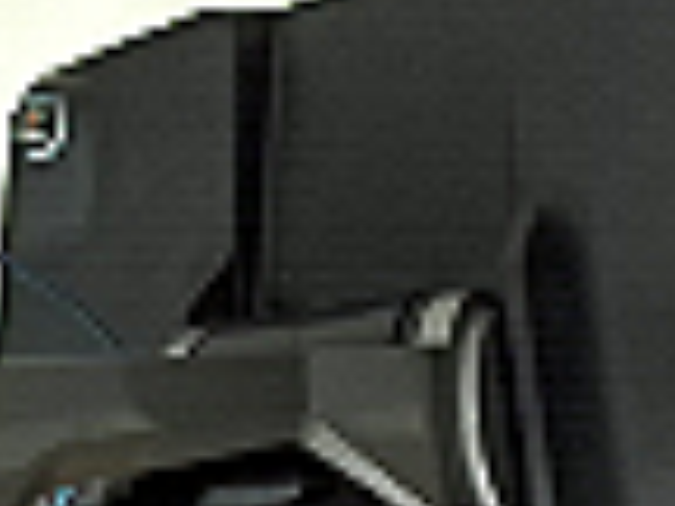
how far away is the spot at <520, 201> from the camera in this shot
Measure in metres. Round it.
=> around 0.43 m
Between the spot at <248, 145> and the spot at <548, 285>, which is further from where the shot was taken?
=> the spot at <248, 145>
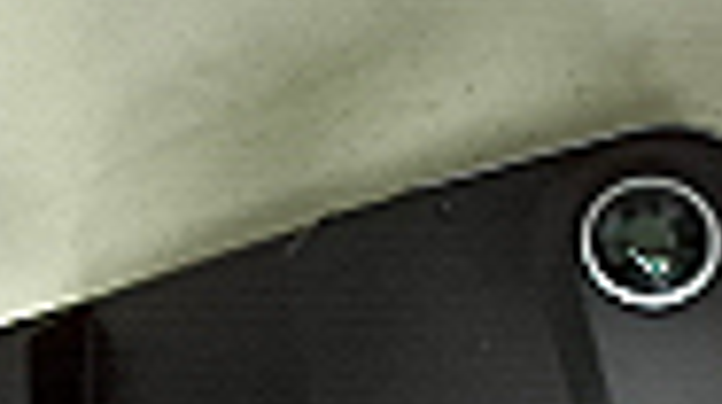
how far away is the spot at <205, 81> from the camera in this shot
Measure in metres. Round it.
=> around 0.74 m
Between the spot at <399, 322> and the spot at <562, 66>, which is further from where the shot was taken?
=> the spot at <562, 66>
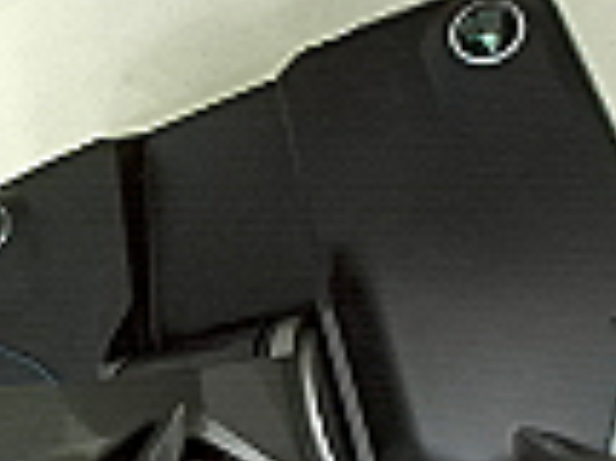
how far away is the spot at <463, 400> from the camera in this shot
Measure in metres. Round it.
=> around 0.38 m
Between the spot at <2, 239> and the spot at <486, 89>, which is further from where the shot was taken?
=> the spot at <2, 239>
